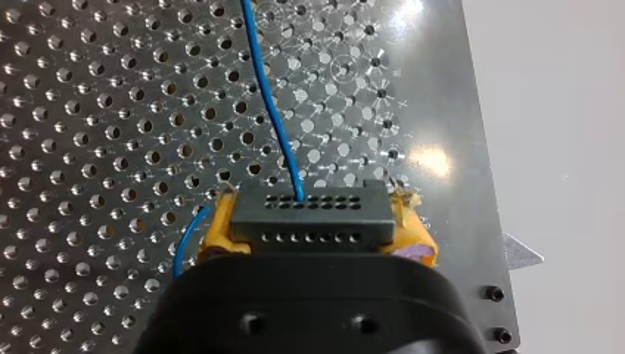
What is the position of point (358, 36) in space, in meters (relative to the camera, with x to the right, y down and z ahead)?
(0.030, -0.103, 0.298)

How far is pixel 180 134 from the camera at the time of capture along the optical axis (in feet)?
0.975

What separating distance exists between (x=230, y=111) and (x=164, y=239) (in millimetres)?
98

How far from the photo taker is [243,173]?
30.1cm

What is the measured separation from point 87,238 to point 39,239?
0.104ft

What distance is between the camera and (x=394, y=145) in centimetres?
30.5

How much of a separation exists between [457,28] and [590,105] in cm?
12.9

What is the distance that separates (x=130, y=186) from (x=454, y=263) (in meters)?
0.228

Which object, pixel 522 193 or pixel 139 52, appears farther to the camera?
pixel 522 193

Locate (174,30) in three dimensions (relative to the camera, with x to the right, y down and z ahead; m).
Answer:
(-0.091, -0.104, 0.292)

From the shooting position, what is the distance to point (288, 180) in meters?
0.303

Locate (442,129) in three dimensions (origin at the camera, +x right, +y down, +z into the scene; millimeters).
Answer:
(88, -41, 306)

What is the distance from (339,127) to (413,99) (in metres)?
0.054

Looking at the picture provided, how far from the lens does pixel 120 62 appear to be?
29.2 centimetres

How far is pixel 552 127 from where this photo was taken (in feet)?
1.121

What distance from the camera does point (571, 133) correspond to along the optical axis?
34.3cm

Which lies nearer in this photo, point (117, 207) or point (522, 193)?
point (117, 207)

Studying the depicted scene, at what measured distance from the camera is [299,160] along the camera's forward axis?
0.993 feet

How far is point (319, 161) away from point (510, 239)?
16.6cm

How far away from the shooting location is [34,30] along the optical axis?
288mm
